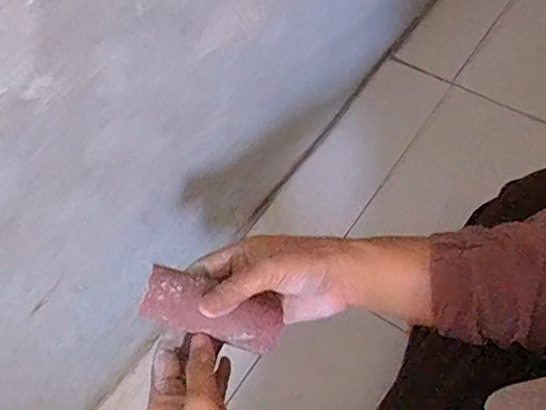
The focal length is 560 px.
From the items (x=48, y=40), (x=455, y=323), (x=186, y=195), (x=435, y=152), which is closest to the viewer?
(x=48, y=40)

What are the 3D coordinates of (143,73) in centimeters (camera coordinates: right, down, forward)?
(-8.9, -9.1, 38.7)

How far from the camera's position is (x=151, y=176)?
467 millimetres

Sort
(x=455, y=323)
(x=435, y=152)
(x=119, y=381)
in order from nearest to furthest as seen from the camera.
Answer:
(x=455, y=323)
(x=119, y=381)
(x=435, y=152)

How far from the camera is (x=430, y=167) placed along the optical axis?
3.345ft

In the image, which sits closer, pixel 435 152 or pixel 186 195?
pixel 186 195

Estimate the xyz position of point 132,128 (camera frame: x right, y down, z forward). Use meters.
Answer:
(-0.104, -0.056, 0.413)

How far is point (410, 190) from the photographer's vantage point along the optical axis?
1.075 m

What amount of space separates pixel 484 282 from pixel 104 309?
32.4 cm

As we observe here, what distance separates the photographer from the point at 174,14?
38.5cm

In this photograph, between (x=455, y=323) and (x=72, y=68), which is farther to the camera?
(x=455, y=323)

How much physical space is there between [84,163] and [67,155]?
0.021 meters

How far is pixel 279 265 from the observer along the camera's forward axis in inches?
15.48

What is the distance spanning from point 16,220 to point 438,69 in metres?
0.695

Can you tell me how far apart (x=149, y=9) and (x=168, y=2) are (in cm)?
1.8

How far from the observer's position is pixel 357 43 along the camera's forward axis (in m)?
0.725

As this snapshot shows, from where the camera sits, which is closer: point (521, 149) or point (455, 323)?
point (455, 323)

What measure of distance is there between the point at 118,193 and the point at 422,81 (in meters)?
0.608

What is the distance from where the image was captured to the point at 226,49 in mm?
469

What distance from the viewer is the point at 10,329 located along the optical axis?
401mm

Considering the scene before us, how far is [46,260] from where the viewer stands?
40.2 centimetres

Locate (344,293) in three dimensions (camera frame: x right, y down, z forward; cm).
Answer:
(5.3, 6.5, 41.1)
